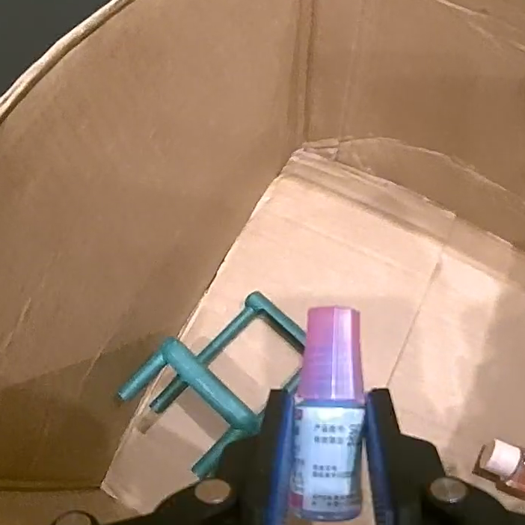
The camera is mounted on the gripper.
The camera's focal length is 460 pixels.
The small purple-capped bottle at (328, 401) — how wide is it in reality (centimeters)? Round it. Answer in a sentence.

To grasp the small purple-capped bottle at (328, 401), the gripper must open about 2 cm.

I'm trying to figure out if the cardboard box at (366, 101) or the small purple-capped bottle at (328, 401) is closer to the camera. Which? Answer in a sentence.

For the cardboard box at (366, 101) versus the small purple-capped bottle at (328, 401), closer to the camera is the small purple-capped bottle.

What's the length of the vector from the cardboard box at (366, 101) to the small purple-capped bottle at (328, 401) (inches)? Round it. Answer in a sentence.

In the real scene, the cardboard box at (366, 101) and the small purple-capped bottle at (328, 401) are separated by 9 in, point to point.

